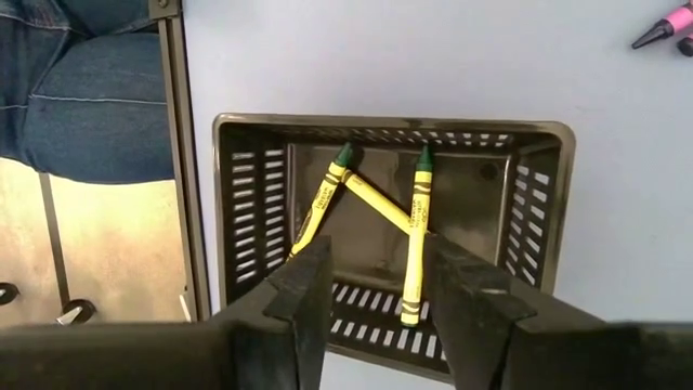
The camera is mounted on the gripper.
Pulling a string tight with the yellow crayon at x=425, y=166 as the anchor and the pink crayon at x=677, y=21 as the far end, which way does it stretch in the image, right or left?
right
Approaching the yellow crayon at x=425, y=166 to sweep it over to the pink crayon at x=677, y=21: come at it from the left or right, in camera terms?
left
